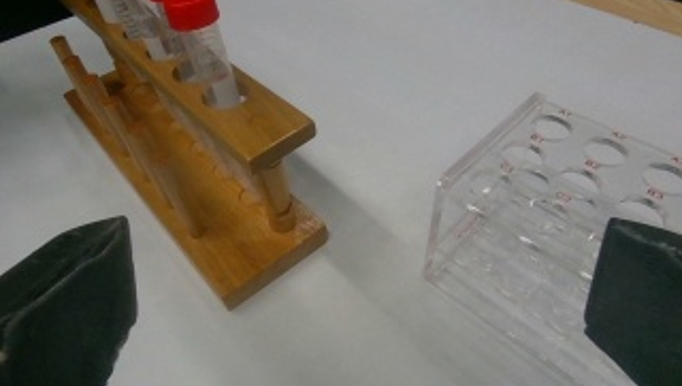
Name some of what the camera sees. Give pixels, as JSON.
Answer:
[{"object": "clear rack", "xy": [595, 218]}]

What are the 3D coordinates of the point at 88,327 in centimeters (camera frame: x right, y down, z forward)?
(-3.8, 2.0, 6.7)

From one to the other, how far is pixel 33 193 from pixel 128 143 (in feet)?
0.372

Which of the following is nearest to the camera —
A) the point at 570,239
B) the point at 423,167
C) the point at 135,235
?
the point at 570,239

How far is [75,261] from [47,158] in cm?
30.9

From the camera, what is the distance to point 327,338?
0.223 meters

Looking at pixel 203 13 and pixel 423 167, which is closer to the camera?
pixel 203 13

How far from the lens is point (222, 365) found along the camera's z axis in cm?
21.5

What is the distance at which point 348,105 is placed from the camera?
345mm

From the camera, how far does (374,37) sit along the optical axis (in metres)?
0.408

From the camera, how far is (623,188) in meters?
0.188

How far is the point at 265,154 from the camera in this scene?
190mm

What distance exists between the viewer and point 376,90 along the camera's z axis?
1.166ft

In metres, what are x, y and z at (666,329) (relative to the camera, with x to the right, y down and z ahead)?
(0.050, 0.021, 0.074)

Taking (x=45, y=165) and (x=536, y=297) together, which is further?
(x=45, y=165)

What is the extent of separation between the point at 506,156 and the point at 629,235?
0.127m

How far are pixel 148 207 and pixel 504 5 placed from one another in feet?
1.167

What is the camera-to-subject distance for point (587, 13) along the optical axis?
1.350 ft
